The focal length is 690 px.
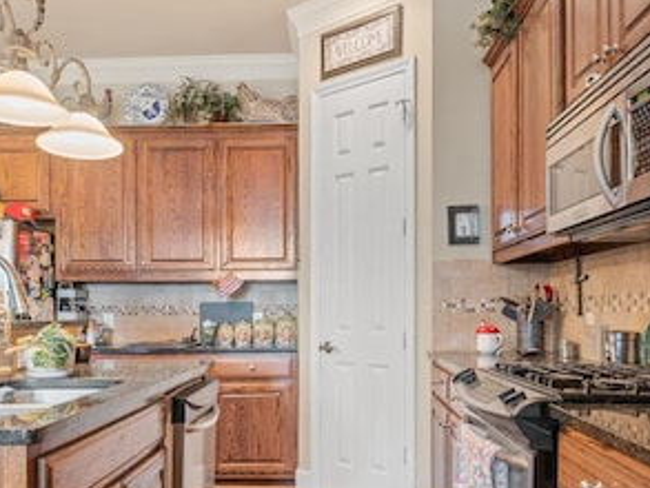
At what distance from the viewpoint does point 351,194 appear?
411 cm

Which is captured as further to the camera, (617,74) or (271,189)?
(271,189)

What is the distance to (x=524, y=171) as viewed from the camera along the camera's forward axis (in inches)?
122

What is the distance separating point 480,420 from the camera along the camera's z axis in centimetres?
199

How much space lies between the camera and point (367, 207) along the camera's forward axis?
404 cm

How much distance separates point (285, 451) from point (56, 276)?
2077 mm

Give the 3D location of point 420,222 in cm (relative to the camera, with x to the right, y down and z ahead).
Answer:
(51, -10, 379)

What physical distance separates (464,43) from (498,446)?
2.61 m

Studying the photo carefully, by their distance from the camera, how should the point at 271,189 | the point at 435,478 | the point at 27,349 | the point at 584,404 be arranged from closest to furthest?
the point at 584,404, the point at 27,349, the point at 435,478, the point at 271,189

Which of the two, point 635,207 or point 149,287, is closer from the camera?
point 635,207

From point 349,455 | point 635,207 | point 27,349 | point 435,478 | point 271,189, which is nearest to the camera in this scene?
point 635,207

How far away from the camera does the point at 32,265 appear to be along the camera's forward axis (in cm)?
473

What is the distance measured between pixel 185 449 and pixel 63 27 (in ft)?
11.3

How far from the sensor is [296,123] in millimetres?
4903

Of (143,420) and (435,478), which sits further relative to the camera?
(435,478)

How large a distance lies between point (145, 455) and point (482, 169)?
2470 millimetres

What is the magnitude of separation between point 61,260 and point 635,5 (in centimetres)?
406

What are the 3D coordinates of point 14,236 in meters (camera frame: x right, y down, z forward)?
(-2.06, -0.04, 4.51)

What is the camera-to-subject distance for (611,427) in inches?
50.2

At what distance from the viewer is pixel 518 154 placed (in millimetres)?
3215

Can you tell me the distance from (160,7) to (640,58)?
10.9 feet

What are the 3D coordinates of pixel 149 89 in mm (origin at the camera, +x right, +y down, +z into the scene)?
(-1266, -1087, 5042)

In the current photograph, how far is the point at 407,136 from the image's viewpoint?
3.87m
